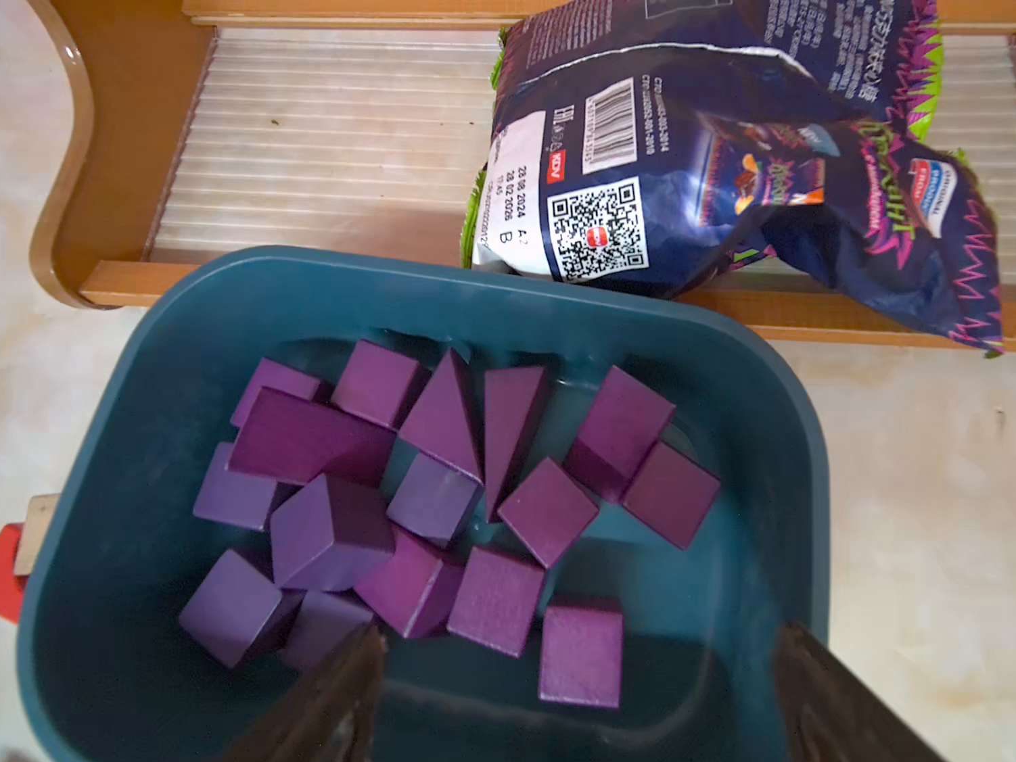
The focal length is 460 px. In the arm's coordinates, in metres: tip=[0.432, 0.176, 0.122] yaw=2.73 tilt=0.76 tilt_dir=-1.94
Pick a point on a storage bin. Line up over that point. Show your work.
Storage bin: at (116, 436)
Spot straight below the gripper: (582, 601)
Gap right in the picture ≈ -0.165 m
Gap up in the picture ≈ 0.051 m
Picture right, in the arm's axes = (cos(yaw), sin(yaw)) = (cos(2.73), sin(2.73)) = (-0.916, 0.400)
Picture up, in the arm's axes = (-sin(yaw), cos(yaw)) = (-0.400, -0.916)
Move = gap right × picture right + gap up × picture up = -0.165 × (-0.916, 0.400) + 0.051 × (-0.400, -0.916) = (0.131, -0.113) m
Target = tip + move = (0.432, 0.176) + (0.131, -0.113) = (0.563, 0.063) m
Length of the move = √(0.131² + (-0.113)²) = 0.173 m
Lined up already (within 0.02 m)? 0.173 ≥ 0.02, so no
